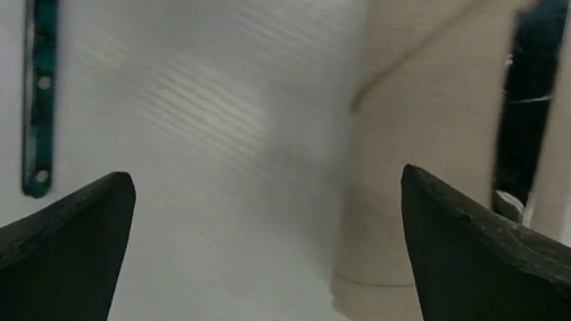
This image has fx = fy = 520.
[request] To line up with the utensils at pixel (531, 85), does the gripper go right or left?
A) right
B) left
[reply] A
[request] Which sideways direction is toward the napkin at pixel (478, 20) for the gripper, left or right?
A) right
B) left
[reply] A
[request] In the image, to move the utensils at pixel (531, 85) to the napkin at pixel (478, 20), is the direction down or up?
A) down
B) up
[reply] B
